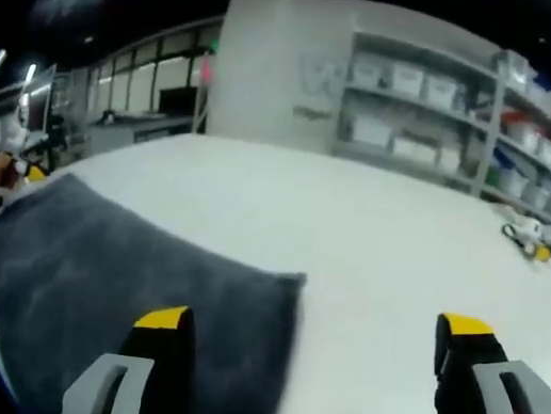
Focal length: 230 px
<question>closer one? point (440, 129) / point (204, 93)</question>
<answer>point (440, 129)</answer>
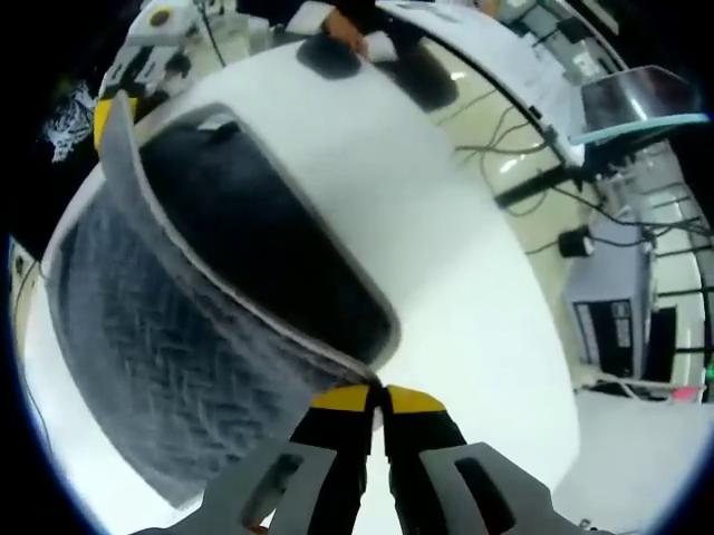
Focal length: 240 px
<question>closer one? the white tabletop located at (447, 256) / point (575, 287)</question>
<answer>white tabletop located at (447, 256)</answer>
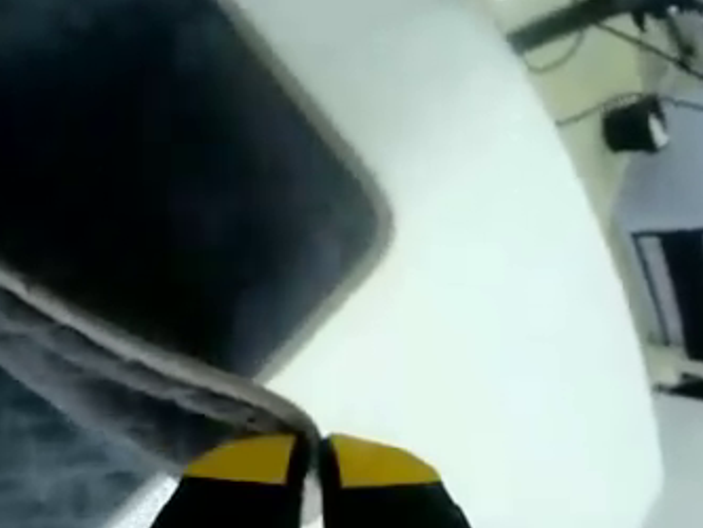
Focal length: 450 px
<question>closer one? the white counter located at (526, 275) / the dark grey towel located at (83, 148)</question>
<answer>dark grey towel</answer>
